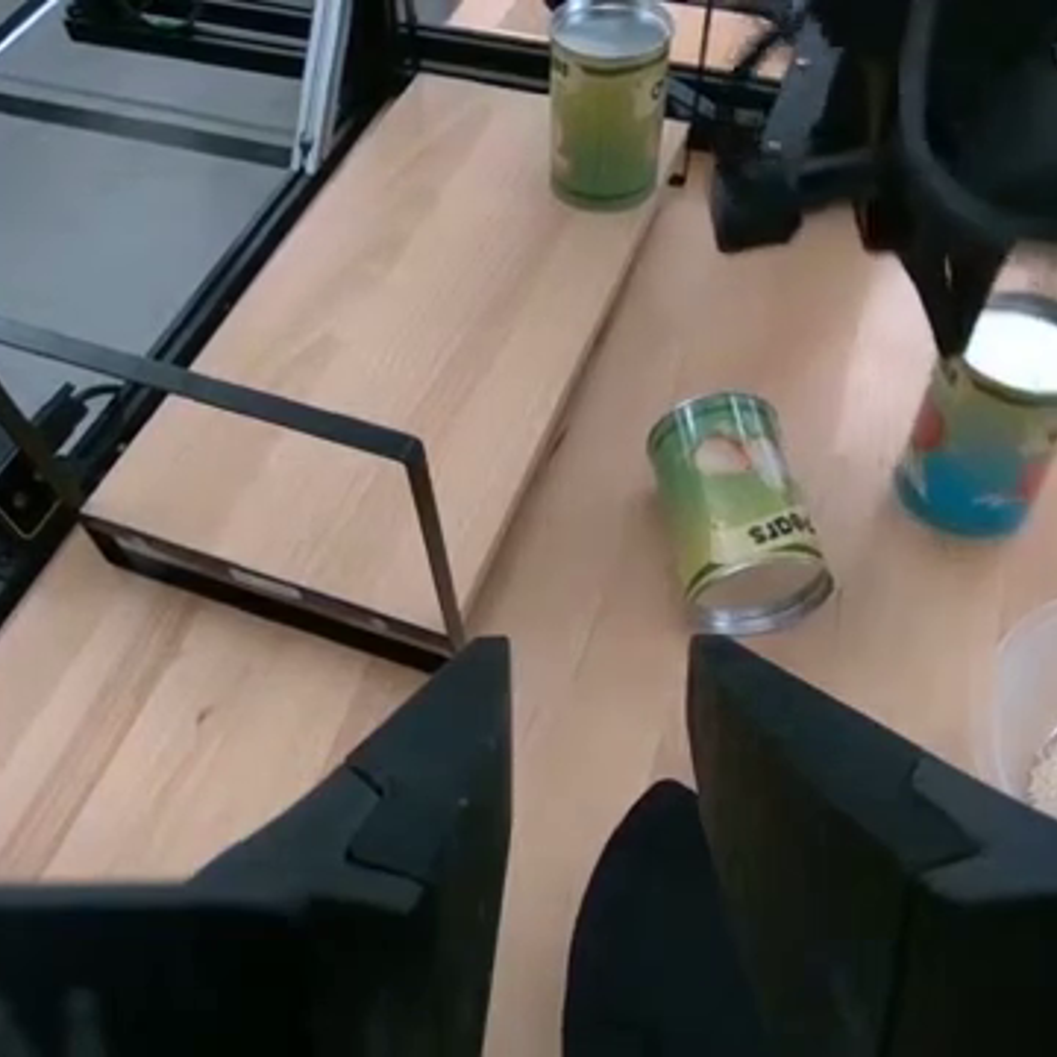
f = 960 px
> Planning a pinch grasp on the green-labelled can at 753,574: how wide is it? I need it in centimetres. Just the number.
6
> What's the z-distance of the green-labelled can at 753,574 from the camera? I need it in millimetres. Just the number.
424
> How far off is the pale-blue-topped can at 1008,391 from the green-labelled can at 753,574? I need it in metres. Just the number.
0.13
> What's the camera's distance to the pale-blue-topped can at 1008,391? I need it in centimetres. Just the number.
40
